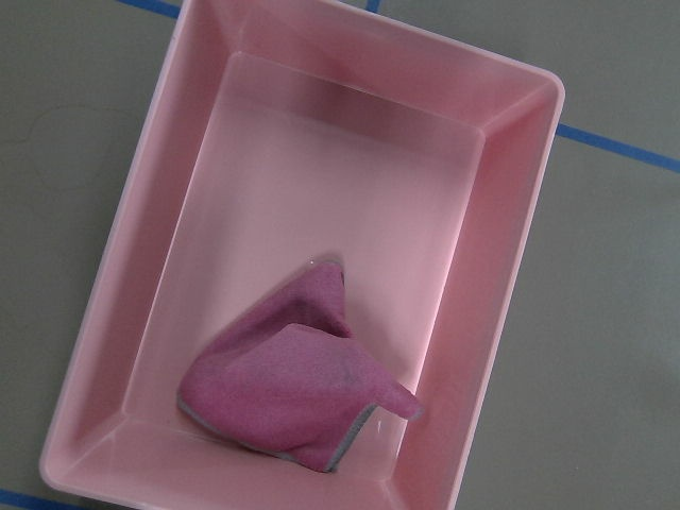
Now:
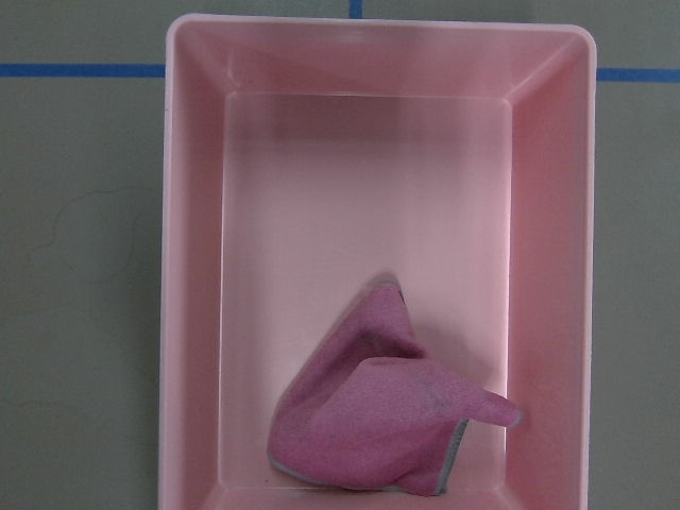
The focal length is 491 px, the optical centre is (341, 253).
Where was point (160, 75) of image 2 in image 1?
[174, 16]
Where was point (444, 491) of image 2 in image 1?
[334, 470]
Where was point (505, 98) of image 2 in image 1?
[481, 128]
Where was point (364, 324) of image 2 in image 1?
[302, 294]
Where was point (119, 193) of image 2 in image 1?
[105, 112]
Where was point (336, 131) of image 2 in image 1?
[324, 113]
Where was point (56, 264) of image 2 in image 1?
[25, 161]
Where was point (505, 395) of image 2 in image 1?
[413, 392]
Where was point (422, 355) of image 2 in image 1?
[346, 335]
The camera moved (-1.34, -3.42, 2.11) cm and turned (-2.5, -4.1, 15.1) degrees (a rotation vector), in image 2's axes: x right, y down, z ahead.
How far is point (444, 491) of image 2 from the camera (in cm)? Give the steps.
Match in image 1: (334, 470)
Lens distortion: small
With the camera's turn undone = (334, 470) rotated by (2.5, 4.1, -15.1) degrees = (422, 436)
Parallax in y = 436 − 491 = -55 px
Pixels from centre = 436 − 253 = 183 px
Depth = (focal length × move down − pixels from centre × move ahead) ÷ parallax = (491 × (-3.42) − 183 × 2.11) ÷ (-55) = (-1679.22 − 386.13) ÷ (-55) = -2065.35 ÷ (-55) = 37.6 cm
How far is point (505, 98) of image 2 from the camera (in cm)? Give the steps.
Match in image 1: (481, 128)
Lens distortion: small
With the camera's turn undone = (481, 128) rotated by (2.5, 4.1, -15.1) degrees = (480, 64)
Parallax in y = 64 − 98 = -34 px
Pixels from centre = 64 − 253 = -189 px
Depth = (focal length × move down − pixels from centre × move ahead) ÷ parallax = (491 × (-3.42) − (-189) × 2.11) ÷ (-34) = (-1679.22 − (-398.79)) ÷ (-34) = -1280.43 ÷ (-34) = 37.7 cm
